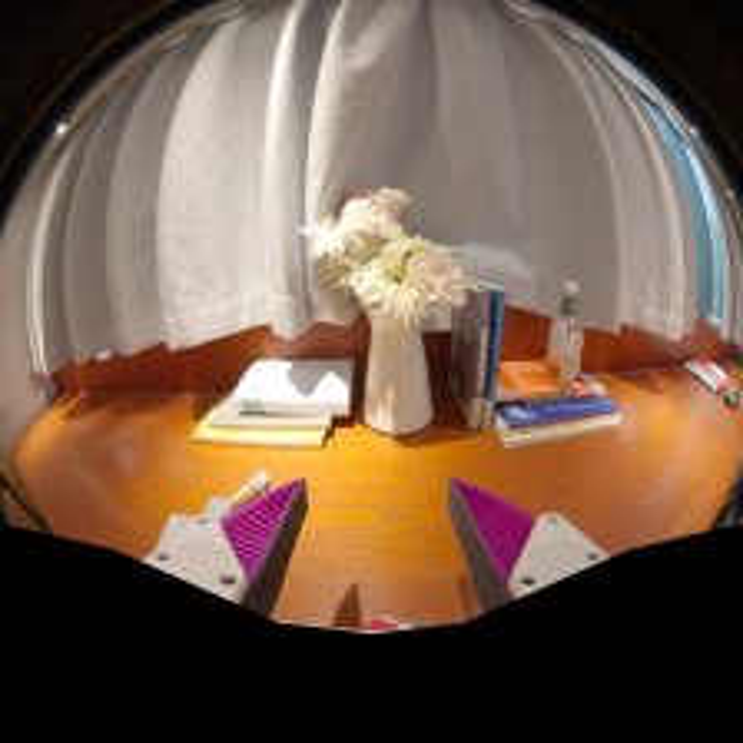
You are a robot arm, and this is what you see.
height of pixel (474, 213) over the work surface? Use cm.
Approx. 37.5 cm.
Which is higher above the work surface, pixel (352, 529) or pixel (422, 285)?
Pixel (422, 285).
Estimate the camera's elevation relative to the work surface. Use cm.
Approx. 30.3 cm.
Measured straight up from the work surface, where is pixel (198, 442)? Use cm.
Approx. 0.0 cm.
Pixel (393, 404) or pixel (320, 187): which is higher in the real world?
Pixel (320, 187).
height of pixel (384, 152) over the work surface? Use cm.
Approx. 50.5 cm.
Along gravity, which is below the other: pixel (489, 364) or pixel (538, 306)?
Pixel (489, 364).
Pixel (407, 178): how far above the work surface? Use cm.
Approx. 44.5 cm.
